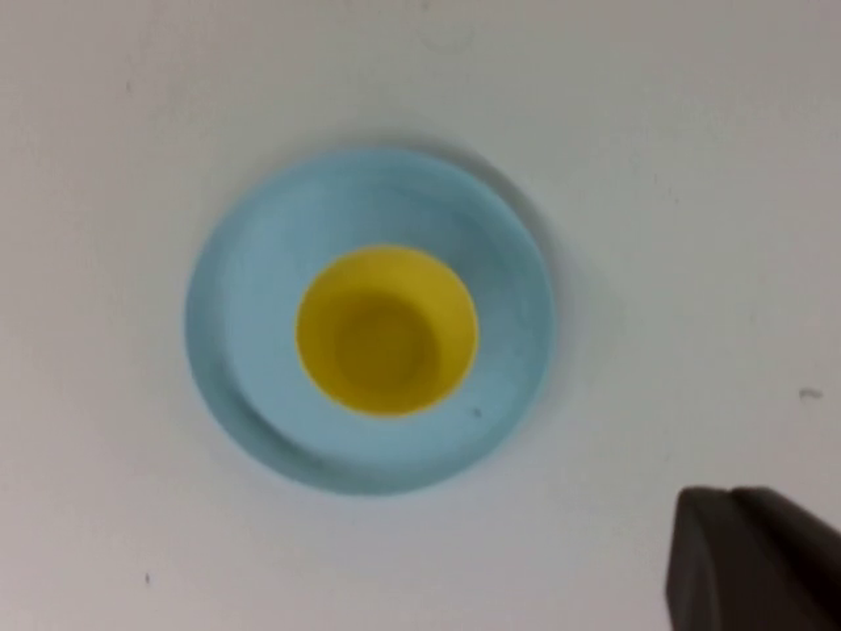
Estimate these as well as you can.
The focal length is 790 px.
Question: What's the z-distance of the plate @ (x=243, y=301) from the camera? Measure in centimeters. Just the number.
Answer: 40.3

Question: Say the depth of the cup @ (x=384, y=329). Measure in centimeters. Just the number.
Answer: 40.4

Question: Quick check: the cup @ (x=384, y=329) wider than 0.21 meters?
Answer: nope

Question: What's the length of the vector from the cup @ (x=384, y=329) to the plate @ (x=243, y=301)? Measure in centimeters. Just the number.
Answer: 7.3

